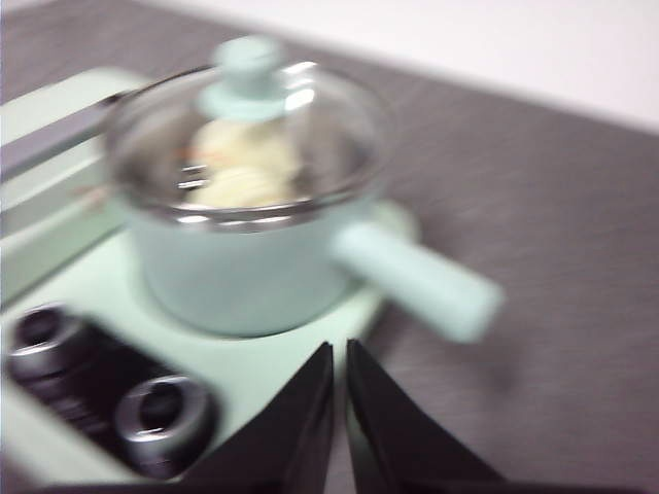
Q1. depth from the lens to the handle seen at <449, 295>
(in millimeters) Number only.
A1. 209

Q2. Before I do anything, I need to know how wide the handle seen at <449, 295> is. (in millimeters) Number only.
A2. 30

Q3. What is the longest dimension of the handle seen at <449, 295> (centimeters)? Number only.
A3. 8.3

